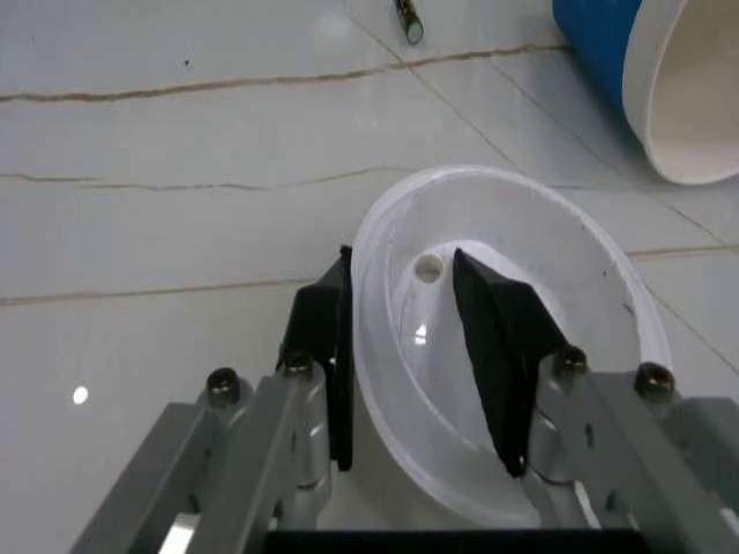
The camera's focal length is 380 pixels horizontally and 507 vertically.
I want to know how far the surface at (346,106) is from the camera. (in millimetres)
174 millimetres
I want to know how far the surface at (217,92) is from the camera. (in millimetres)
176 millimetres
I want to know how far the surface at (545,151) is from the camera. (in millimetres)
165 millimetres
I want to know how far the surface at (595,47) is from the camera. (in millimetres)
173 millimetres
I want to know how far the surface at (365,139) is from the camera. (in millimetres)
165 millimetres
